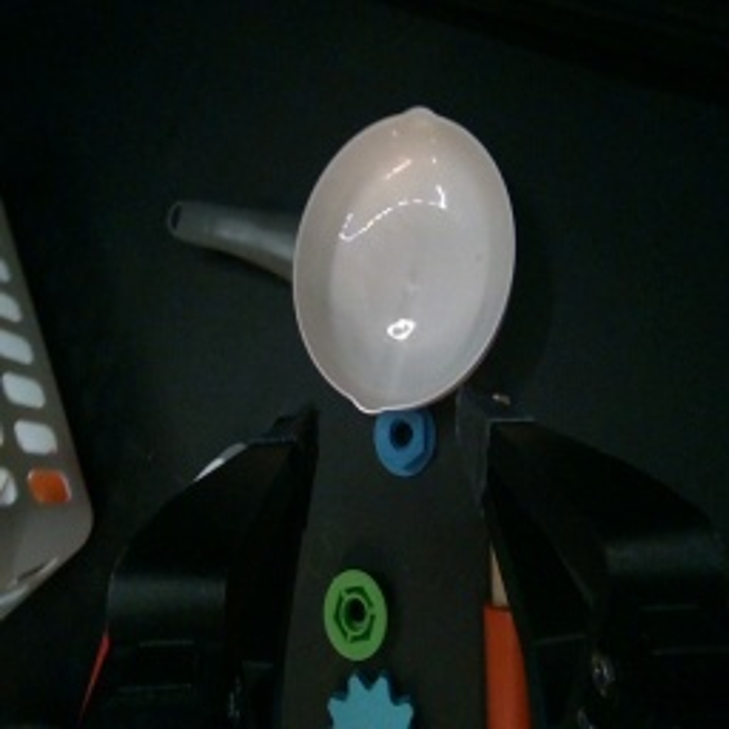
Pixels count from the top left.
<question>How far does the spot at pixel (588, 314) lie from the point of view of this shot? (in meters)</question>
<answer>0.220 meters</answer>
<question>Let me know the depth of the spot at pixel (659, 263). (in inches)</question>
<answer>8.4 inches</answer>
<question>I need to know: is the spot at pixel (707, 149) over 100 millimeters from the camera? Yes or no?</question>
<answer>yes</answer>
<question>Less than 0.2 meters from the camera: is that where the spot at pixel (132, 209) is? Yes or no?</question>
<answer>no</answer>
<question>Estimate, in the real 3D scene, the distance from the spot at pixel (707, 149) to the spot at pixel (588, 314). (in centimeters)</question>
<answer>8.1 centimeters</answer>
